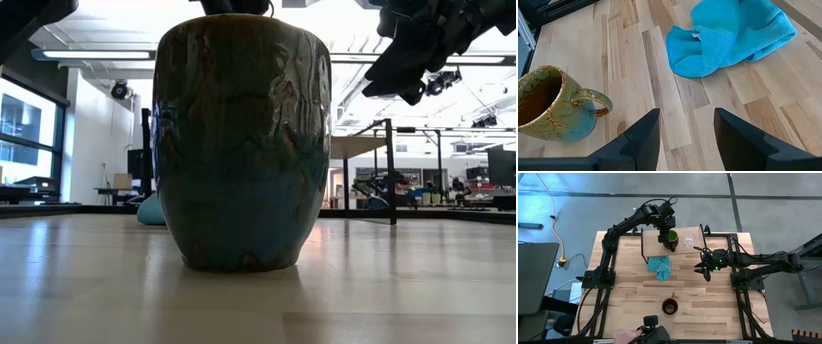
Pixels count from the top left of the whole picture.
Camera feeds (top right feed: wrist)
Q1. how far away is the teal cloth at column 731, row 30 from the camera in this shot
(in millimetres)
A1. About 344 mm.

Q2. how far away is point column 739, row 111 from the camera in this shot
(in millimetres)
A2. About 291 mm.

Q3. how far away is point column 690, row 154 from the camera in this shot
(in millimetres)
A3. About 280 mm.

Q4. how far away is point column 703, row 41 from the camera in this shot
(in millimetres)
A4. About 342 mm.

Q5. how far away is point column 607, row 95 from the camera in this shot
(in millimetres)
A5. About 385 mm.

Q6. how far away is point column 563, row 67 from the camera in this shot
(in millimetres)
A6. About 474 mm.

